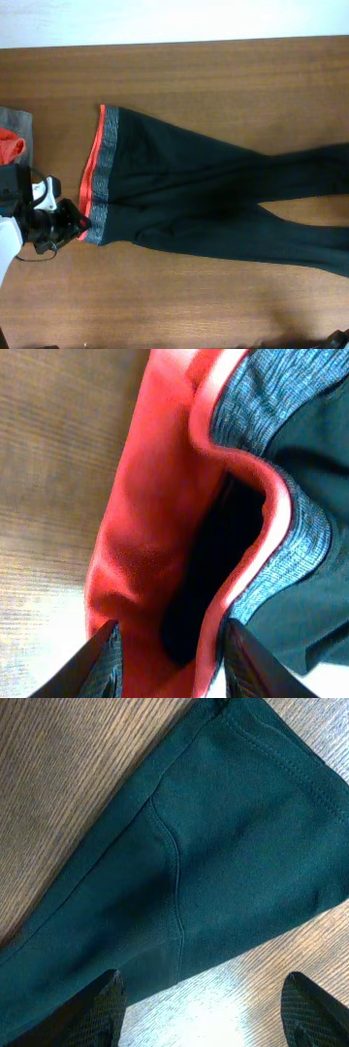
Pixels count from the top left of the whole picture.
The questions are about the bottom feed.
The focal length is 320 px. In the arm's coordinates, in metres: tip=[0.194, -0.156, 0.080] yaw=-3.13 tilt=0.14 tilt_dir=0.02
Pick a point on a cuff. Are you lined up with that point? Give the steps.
Cuff: at (284, 824)
Spot straight below the gripper: (225, 867)
Gap right in the picture ≈ 0.030 m
Gap up in the picture ≈ 0.026 m
Picture right, in the arm's axes = (cos(yaw), sin(yaw)) = (cos(-3.13), sin(-3.13)) = (-1.000, -0.012)
Picture up, in the arm's axes = (-sin(yaw), cos(yaw)) = (0.012, -1.000)
Move = gap right * picture right + gap up * picture up = 0.030 * (-1.000, -0.012) + 0.026 * (0.012, -1.000) = (-0.030, -0.026) m
New position = tip + move = (0.194, -0.156) + (-0.030, -0.026) = (0.164, -0.182) m
Distance to move = sqrt((-0.030)^2 + (-0.026)^2) = 0.040 m
Lined up (within 0.02 m)? 0.040 >= 0.02, so no
